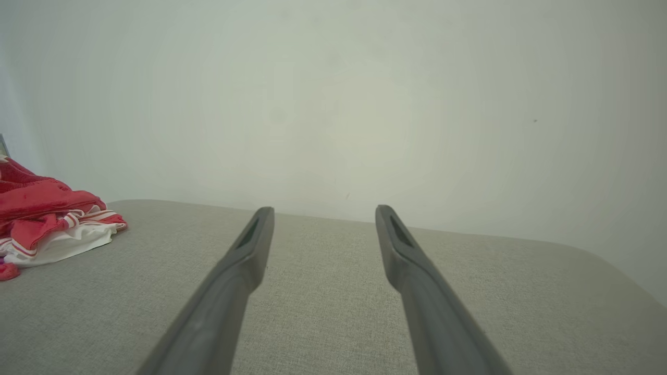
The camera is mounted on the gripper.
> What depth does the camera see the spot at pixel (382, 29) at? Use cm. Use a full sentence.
The estimated depth of the spot at pixel (382, 29) from the camera is 52.5 centimeters.
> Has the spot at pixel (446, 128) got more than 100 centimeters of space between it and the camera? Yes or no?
no
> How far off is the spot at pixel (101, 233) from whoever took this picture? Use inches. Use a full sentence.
The spot at pixel (101, 233) has a depth from the camera of 16.0 inches.
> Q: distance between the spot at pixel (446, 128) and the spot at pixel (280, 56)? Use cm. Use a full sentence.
The distance of the spot at pixel (446, 128) from the spot at pixel (280, 56) is about 41.3 centimeters.
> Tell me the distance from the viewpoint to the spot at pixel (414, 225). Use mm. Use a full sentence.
The estimated depth of the spot at pixel (414, 225) from the camera is 652 millimeters.
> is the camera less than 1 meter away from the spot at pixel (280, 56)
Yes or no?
yes
